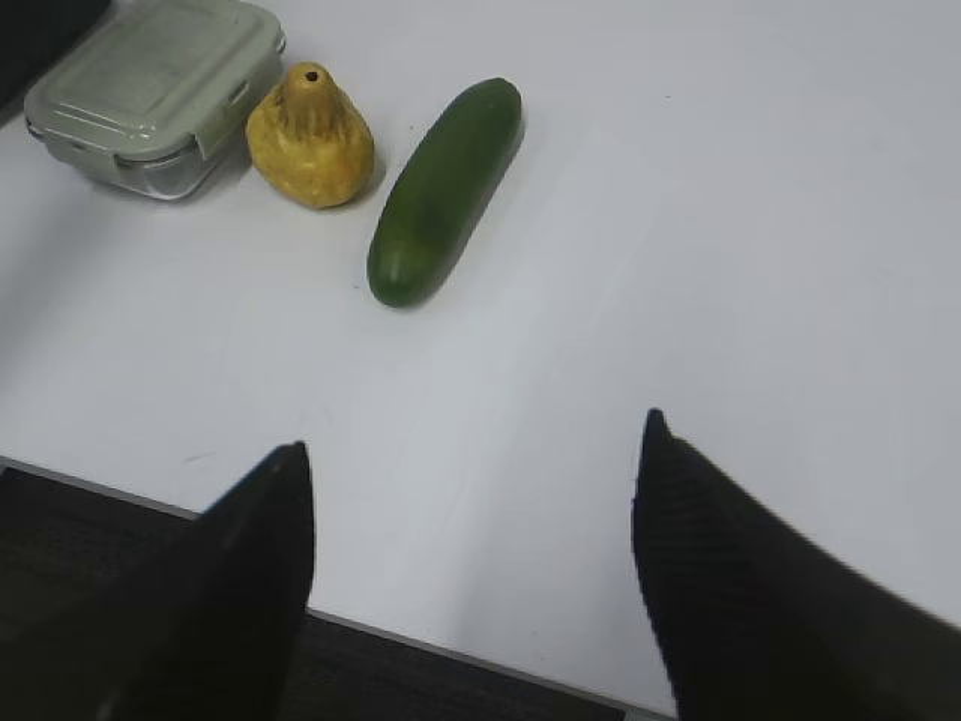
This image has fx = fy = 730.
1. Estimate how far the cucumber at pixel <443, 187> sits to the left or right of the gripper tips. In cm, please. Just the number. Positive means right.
-1.3
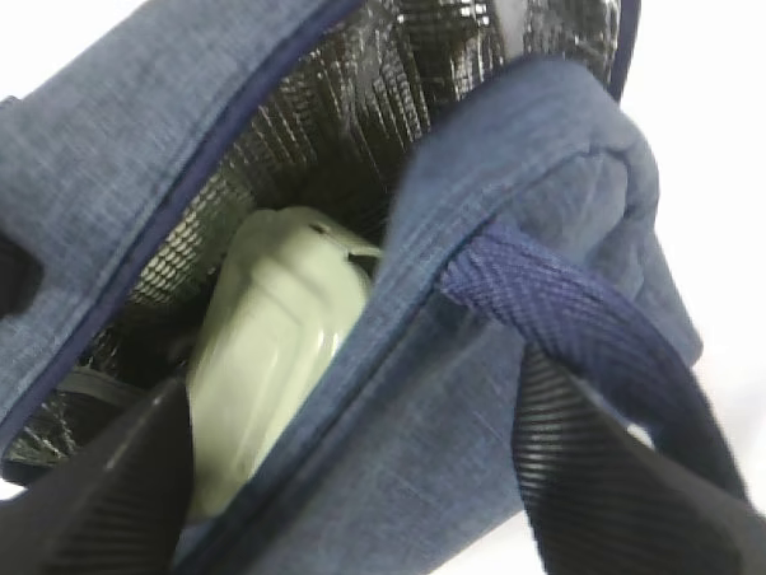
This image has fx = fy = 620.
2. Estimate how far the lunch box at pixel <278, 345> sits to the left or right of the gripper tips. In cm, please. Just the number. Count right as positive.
-2.3
